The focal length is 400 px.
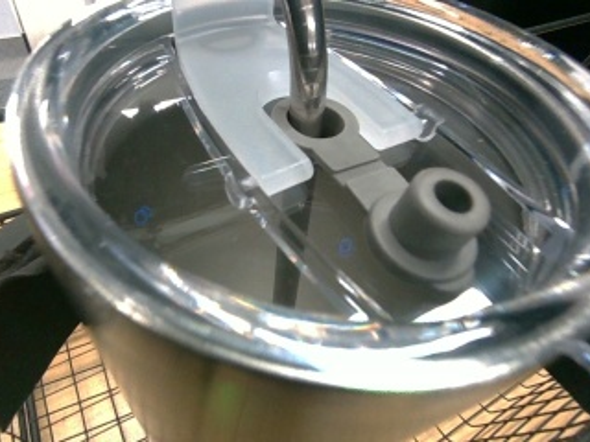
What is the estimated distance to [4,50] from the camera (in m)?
1.333

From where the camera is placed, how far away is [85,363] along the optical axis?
7.14 inches

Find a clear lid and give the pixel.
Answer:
[146,166]

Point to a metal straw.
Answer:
[308, 56]

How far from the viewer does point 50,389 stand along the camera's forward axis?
0.564 ft

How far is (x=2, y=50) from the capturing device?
4.359 feet

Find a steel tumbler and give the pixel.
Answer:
[238, 395]
